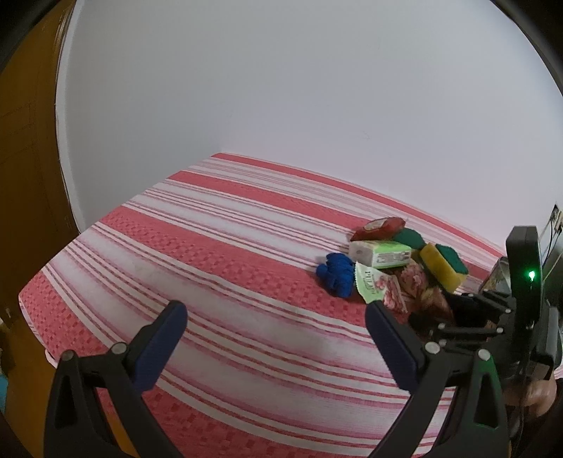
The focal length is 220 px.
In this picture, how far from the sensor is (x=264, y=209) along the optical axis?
323mm

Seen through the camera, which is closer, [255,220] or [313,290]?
[313,290]

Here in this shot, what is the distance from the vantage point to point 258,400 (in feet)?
0.384

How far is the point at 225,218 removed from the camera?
0.945 ft

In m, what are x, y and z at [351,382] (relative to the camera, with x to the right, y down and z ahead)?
(0.058, 0.109, 0.133)

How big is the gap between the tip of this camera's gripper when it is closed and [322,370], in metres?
0.074

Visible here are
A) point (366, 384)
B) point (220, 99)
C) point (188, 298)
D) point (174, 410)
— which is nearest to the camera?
point (174, 410)

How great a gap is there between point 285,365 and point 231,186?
31.1 cm

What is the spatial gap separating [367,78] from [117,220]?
22.04 inches

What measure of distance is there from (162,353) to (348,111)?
531mm

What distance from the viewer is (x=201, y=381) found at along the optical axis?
0.395 feet

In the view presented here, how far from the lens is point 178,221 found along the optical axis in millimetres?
265

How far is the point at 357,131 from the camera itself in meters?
0.438

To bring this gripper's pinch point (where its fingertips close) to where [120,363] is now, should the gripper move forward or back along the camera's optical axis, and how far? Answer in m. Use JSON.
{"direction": "back", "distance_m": 0.080}

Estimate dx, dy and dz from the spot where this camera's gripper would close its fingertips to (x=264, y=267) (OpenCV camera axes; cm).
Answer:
(-1.3, -0.7, 9.3)

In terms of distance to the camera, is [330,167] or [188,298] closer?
[188,298]

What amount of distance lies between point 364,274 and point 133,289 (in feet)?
0.758

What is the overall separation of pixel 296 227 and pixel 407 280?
0.163m

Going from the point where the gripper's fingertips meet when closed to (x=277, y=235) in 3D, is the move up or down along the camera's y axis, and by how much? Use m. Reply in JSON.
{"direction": "up", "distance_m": 0.041}

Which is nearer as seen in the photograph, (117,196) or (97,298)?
(97,298)

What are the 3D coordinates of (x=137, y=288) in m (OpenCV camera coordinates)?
(-0.132, 0.044, 0.170)

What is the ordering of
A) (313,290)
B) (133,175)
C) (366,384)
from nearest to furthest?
1. (366,384)
2. (313,290)
3. (133,175)

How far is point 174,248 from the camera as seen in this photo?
0.730 ft

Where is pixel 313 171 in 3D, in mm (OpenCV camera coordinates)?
(93, -174, 521)

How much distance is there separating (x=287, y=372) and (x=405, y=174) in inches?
21.09

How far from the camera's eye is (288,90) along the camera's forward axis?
1.351ft

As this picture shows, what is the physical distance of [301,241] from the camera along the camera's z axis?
0.891 ft
